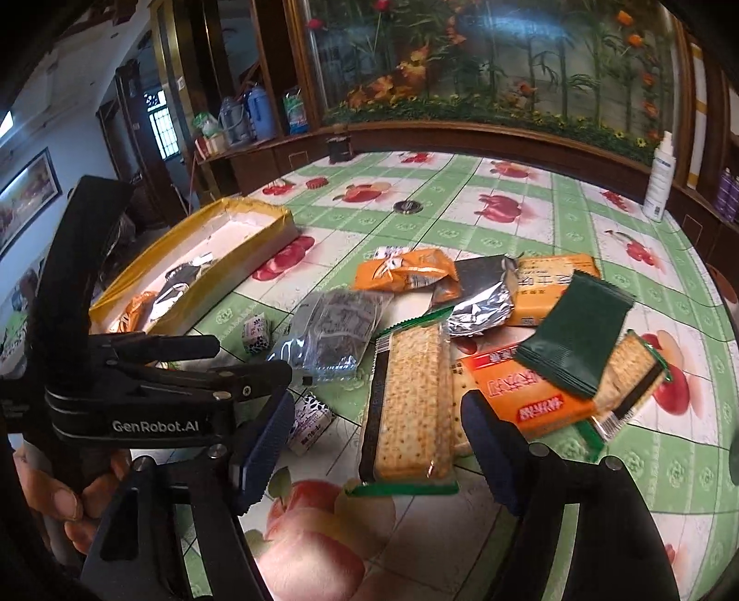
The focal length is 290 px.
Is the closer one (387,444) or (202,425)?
(202,425)

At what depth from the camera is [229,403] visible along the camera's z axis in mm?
95

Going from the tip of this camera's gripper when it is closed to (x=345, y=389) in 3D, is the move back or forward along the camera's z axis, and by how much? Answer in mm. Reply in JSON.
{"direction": "forward", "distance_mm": 52}

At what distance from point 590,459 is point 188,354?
28.2 cm

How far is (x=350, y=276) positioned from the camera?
0.26 m

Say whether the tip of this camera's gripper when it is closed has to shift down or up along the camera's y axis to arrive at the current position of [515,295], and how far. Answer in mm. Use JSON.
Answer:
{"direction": "up", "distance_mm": 52}

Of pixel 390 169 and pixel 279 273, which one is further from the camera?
pixel 390 169

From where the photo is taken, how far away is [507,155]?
0.94 metres

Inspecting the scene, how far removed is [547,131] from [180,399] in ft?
4.34

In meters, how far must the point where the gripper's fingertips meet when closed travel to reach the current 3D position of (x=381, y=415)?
0.02

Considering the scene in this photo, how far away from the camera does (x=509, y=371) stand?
0.14m

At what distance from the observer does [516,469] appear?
6.5 centimetres

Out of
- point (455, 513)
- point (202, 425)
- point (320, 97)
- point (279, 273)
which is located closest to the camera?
point (202, 425)

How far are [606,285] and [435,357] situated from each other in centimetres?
13.2

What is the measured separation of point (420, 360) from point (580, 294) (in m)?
0.11

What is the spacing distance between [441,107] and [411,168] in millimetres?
850

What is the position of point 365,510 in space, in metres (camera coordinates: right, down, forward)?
(-0.006, 0.101, 0.126)

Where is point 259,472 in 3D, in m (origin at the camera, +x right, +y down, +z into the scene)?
(-0.036, 0.047, 0.074)

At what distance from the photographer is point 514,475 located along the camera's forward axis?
6.4cm

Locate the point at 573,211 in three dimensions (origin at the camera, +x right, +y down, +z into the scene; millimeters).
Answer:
(283, -154, 317)

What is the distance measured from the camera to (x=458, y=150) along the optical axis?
1.03 metres

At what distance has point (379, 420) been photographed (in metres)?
0.14

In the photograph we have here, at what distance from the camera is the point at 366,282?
0.778 feet

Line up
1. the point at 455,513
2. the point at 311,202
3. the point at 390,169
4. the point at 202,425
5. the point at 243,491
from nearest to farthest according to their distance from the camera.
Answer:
1. the point at 243,491
2. the point at 202,425
3. the point at 455,513
4. the point at 311,202
5. the point at 390,169

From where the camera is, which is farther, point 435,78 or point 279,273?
point 435,78

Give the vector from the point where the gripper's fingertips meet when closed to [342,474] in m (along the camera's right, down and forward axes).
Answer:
(-0.021, 0.051, 0.012)

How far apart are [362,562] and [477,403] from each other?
10.2 cm
